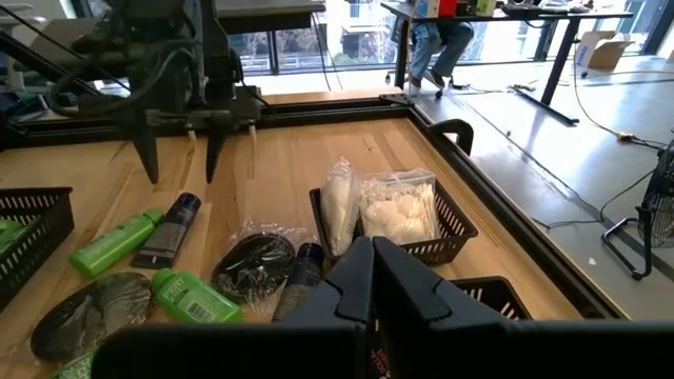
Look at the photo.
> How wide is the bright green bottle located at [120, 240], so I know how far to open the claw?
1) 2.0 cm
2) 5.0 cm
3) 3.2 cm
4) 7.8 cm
3)
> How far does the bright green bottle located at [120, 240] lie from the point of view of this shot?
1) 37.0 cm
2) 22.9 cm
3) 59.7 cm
1)
